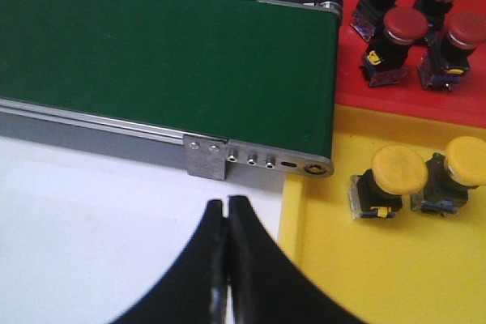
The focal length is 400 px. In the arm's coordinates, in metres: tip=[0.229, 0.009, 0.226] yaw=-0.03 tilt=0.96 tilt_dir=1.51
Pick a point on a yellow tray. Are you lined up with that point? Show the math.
Yellow tray: pixel (411, 267)
Where the gripper would land if lowered straight down: below the image
Offset right in the image: about 0.148 m
Offset up in the image: about 0.042 m
Image right, in the arm's axes = (cos(yaw), sin(yaw)) = (cos(-0.03), sin(-0.03)) = (1.000, -0.030)
Image up, in the arm's axes = (-sin(yaw), cos(yaw)) = (0.030, 1.000)
Move = offset right * image right + offset up * image up = 0.148 * (1.000, -0.030) + 0.042 * (0.030, 1.000) = (0.149, 0.038) m
Target = tip + move = (0.229, 0.009) + (0.149, 0.038) = (0.378, 0.047) m
Length of the move = sqrt(0.149^2 + 0.038^2) = 0.154 m
Lined up (within 0.02 m)? 0.154 >= 0.02, so no
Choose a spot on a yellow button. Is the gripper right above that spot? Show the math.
Yellow button: pixel (400, 172)
Where the gripper would land if lowered straight down: below the image
Offset right in the image: about 0.120 m
Offset up in the image: about 0.086 m
Image right, in the arm's axes = (cos(yaw), sin(yaw)) = (cos(-0.03), sin(-0.03)) = (1.000, -0.030)
Image up, in the arm's axes = (-sin(yaw), cos(yaw)) = (0.030, 1.000)
Move = offset right * image right + offset up * image up = 0.120 * (1.000, -0.030) + 0.086 * (0.030, 1.000) = (0.123, 0.082) m
Target = tip + move = (0.229, 0.009) + (0.123, 0.082) = (0.352, 0.091) m
Length of the move = sqrt(0.123^2 + 0.082^2) = 0.148 m
Lined up (within 0.02 m)? 0.148 >= 0.02, so no
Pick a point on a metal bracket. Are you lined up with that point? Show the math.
Metal bracket: pixel (206, 155)
Where the gripper would land if lowered straight down: below the image
Offset right in the image: about -0.013 m
Offset up in the image: about 0.116 m
Image right, in the arm's axes = (cos(yaw), sin(yaw)) = (cos(-0.03), sin(-0.03)) = (1.000, -0.030)
Image up, in the arm's axes = (-sin(yaw), cos(yaw)) = (0.030, 1.000)
Move = offset right * image right + offset up * image up = -0.013 * (1.000, -0.030) + 0.116 * (0.030, 1.000) = (-0.010, 0.116) m
Target = tip + move = (0.229, 0.009) + (-0.010, 0.116) = (0.219, 0.125) m
Length of the move = sqrt((-0.010)^2 + 0.116^2) = 0.116 m
Lined up (within 0.02 m)? 0.116 >= 0.02, so no
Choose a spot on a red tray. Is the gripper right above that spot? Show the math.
Red tray: pixel (462, 105)
Where the gripper would land if lowered straight down: below the image
Offset right in the image: about 0.237 m
Offset up in the image: about 0.195 m
Image right, in the arm's axes = (cos(yaw), sin(yaw)) = (cos(-0.03), sin(-0.03)) = (1.000, -0.030)
Image up, in the arm's axes = (-sin(yaw), cos(yaw)) = (0.030, 1.000)
Move = offset right * image right + offset up * image up = 0.237 * (1.000, -0.030) + 0.195 * (0.030, 1.000) = (0.243, 0.188) m
Target = tip + move = (0.229, 0.009) + (0.243, 0.188) = (0.472, 0.197) m
Length of the move = sqrt(0.243^2 + 0.188^2) = 0.307 m
Lined up (within 0.02 m)? 0.307 >= 0.02, so no
